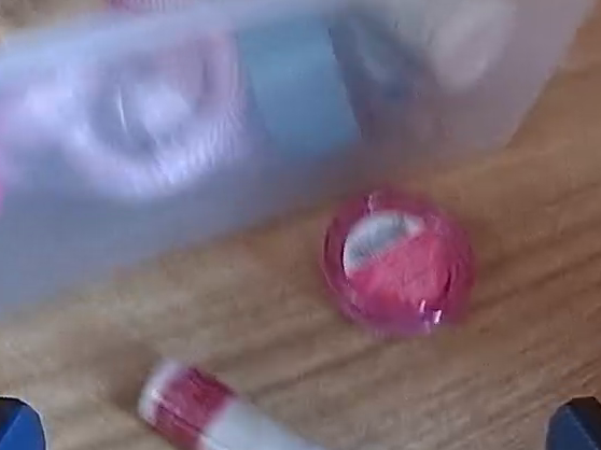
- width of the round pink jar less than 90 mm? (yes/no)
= yes
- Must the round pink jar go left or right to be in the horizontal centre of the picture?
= left
